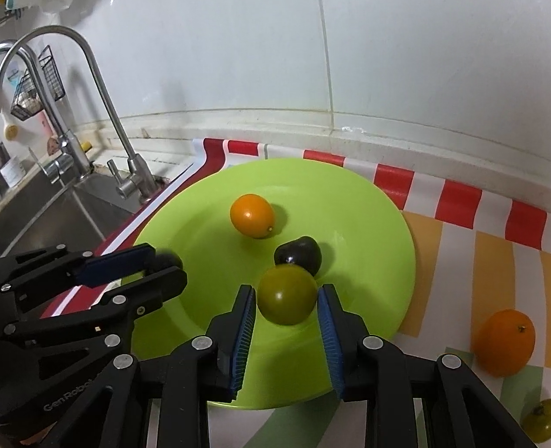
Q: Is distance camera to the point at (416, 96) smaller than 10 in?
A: Yes
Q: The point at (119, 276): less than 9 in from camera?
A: Yes
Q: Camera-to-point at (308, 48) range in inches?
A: 7.8 in
